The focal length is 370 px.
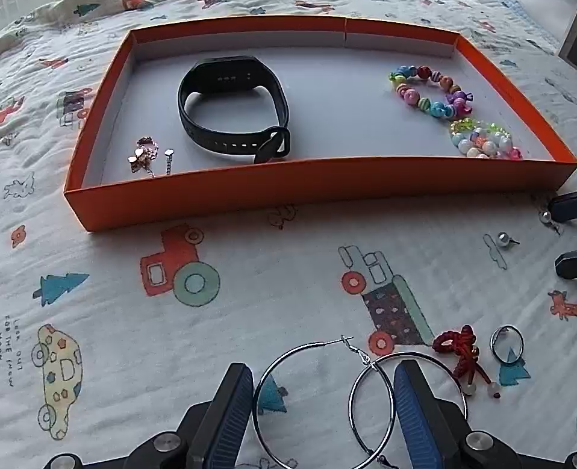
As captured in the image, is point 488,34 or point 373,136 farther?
point 488,34

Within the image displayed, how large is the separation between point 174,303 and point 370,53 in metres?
0.27

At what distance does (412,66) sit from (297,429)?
0.27m

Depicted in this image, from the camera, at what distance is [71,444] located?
0.368ft

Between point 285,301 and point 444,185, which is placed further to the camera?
point 444,185

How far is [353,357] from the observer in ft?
0.46

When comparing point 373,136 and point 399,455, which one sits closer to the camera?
point 399,455

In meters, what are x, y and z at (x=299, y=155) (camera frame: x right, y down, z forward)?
(0.006, -0.045, 0.209)

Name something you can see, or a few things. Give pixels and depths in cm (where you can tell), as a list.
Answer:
- ring (506, 343)
- orange tray (323, 183): 17.6 cm
- red cord knot (461, 346)
- small gold chain (144, 152)
- black wristband (233, 111): 23.3 cm

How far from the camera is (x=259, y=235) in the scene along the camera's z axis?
0.18 metres

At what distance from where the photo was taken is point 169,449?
0.07 meters

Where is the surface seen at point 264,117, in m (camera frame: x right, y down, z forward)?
(-0.017, -0.076, 0.230)

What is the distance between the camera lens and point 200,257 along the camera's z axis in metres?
0.17

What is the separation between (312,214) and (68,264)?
126 mm

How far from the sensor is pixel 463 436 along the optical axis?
6.8 centimetres

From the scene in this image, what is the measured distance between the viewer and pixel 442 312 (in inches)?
6.06

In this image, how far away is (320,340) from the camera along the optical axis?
145mm

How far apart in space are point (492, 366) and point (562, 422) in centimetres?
4.8
